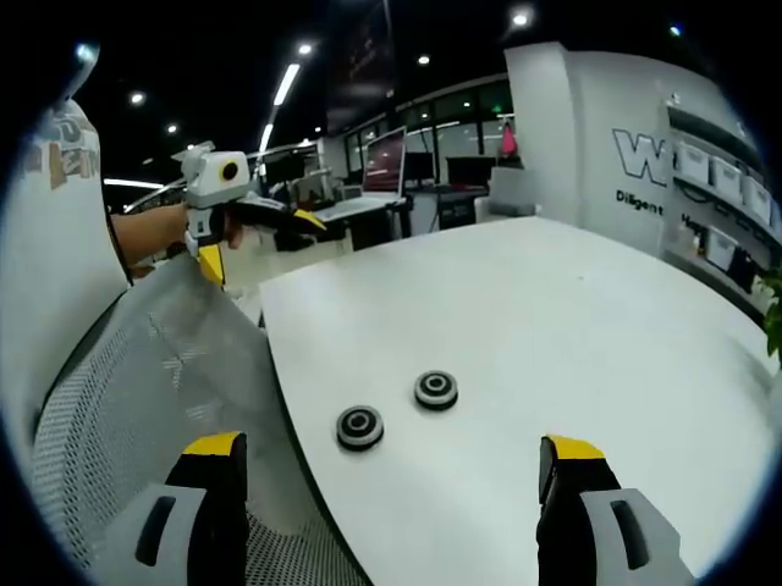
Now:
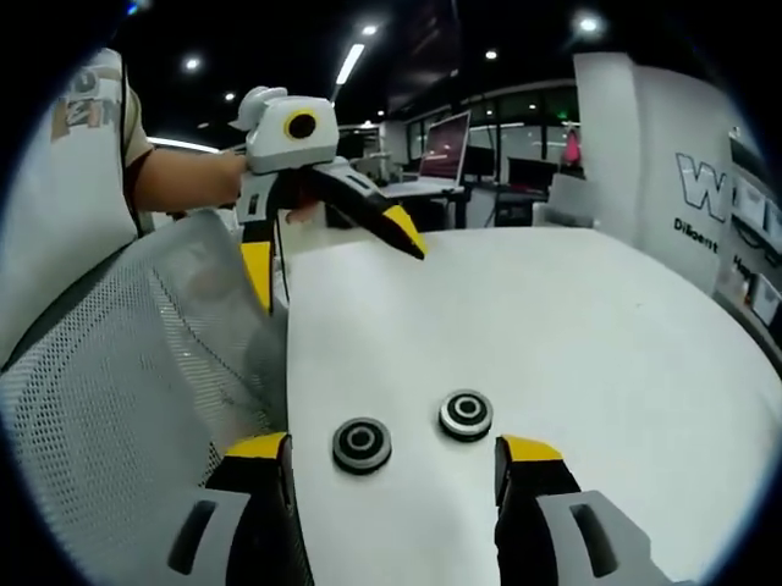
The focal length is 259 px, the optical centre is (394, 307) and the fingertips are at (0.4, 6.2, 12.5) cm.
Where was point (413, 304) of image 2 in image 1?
[373, 309]
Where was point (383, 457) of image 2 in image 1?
[378, 433]
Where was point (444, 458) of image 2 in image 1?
[423, 425]
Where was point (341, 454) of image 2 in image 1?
[344, 436]
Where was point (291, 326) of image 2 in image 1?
[272, 343]
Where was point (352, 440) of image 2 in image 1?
[352, 423]
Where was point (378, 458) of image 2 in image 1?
[375, 434]
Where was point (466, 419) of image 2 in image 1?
[436, 392]
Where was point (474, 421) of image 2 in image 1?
[443, 393]
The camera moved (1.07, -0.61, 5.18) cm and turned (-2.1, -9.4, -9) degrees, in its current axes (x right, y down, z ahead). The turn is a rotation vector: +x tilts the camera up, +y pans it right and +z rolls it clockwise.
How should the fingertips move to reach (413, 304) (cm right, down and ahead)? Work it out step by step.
Same point in image 1: (373, 309)
Lens distortion: small
Corrected for the turn = (373, 309) rotated by (2.1, 9.4, 9) degrees = (416, 300)
Disparity in y = 300 - 304 = -4 px, too small to triangulate
Estimated depth ≈ 34.7 cm
Right of the camera = (x - centre x) · depth / focal length = (413 - 394) · 34.7 / 259 = 2.5 cm
Down from the camera = (y - centre y) · depth / focal length = (304 - 307) · 34.7 / 259 = -0.4 cm
Offset = (right, down, depth) - fingertips = (2.5, -0.4, 34.7) - (0.4, 6.2, 12.5) = (2.1, -6.6, 22.2) cm
Between the fingers? no
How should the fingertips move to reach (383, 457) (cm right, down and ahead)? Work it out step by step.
Same point in image 1: (378, 433)
Lens distortion: too large to triangulate
Estimated depth ≈ 15.7 cm
Right of the camera ≈ -0.8 cm
Down from the camera ≈ 10.3 cm
Offset = (right, down, depth) - fingertips = (-0.8, 10.3, 15.7) - (0.4, 6.2, 12.5) = (-1.2, 4.1, 3.2) cm
Between the fingers? no
